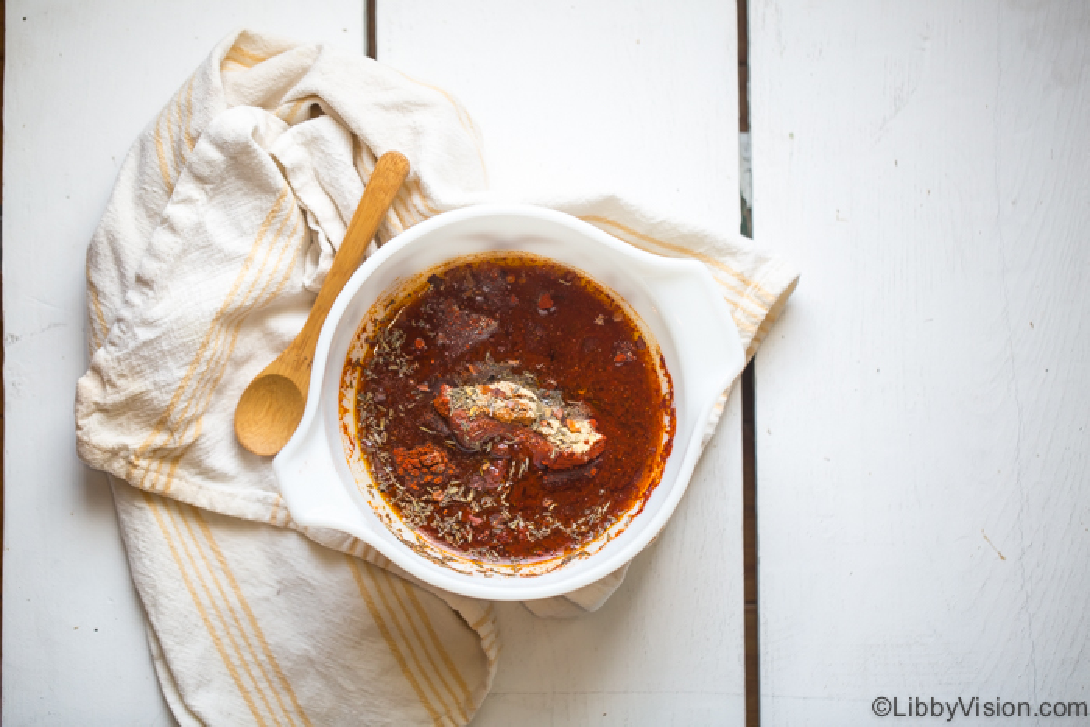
the spoon handle located at column 354, row 245 camera distance: 390 millimetres
the spoon handle located at column 354, row 245 span: 104 millimetres
the white ceramic bowl located at column 581, row 248 width estimate: 169 millimetres
distance from the white ceramic bowl located at column 581, row 248 to the spoon handle located at column 354, row 245: 104 millimetres
width (the red stew): 144 millimetres
